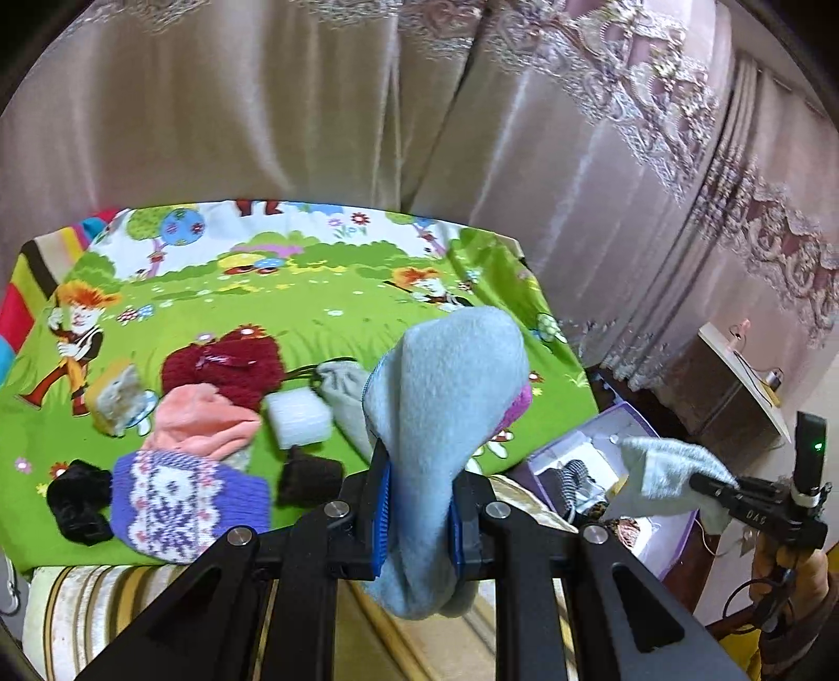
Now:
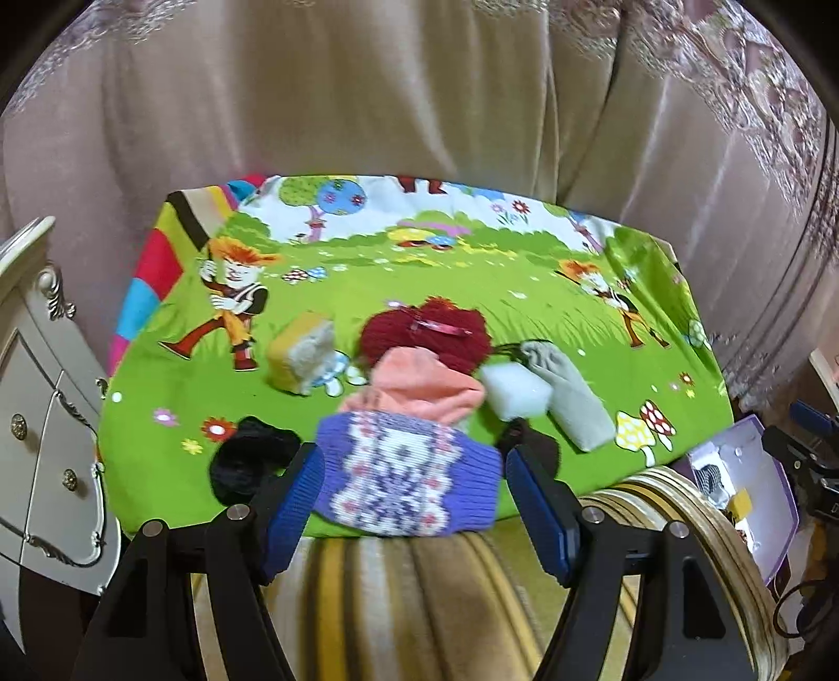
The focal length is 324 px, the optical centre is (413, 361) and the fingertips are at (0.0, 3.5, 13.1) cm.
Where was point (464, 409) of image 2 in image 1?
[237, 442]
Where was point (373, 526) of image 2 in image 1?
[163, 554]
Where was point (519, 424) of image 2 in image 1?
[293, 451]
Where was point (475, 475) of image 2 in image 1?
[240, 506]
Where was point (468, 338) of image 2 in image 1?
[254, 367]
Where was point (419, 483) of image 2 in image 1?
[191, 515]
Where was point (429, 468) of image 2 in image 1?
[196, 501]
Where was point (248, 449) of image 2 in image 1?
[70, 489]
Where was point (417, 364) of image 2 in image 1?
[193, 402]
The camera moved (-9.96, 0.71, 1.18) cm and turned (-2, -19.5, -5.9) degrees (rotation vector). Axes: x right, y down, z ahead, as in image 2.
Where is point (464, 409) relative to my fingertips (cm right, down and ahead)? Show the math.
Same point in image 1: (237, 442)
Lens distortion: too large to triangulate
Estimated depth ≈ 24.4 cm
Right of the camera ≈ 4.0 cm
Down from the camera ≈ 3.7 cm
From the fingertips = (right, down, depth) − fingertips = (4.0, 3.7, 24.4) − (0.0, 3.5, 13.1) = (4.0, 0.2, 11.3) cm
Between the fingers? no
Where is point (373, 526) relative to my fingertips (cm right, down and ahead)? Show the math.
Same point in image 1: (163, 554)
Lens distortion: too large to triangulate
Estimated depth ≈ 18.3 cm
Right of the camera ≈ -2.5 cm
Down from the camera ≈ 10.3 cm
From the fingertips = (right, down, depth) − fingertips = (-2.5, 10.3, 18.3) − (0.0, 3.5, 13.1) = (-2.5, 6.8, 5.2) cm
Between the fingers? no
